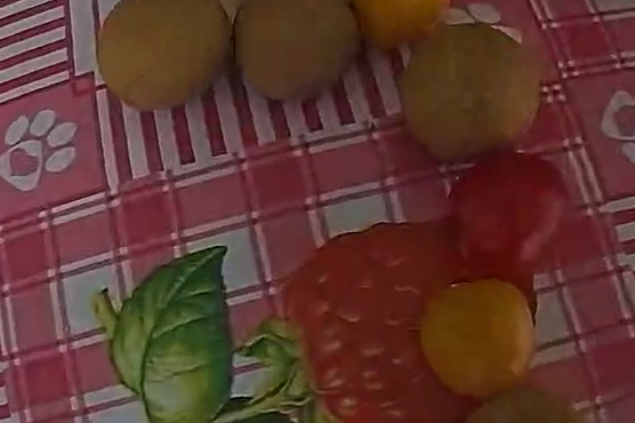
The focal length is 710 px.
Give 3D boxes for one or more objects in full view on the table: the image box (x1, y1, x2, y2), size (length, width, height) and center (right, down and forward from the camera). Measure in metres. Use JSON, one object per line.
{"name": "red tomato", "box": [450, 151, 569, 292], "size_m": [0.022, 0.019, 0.017], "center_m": [0.033, 0.002, 0.127]}

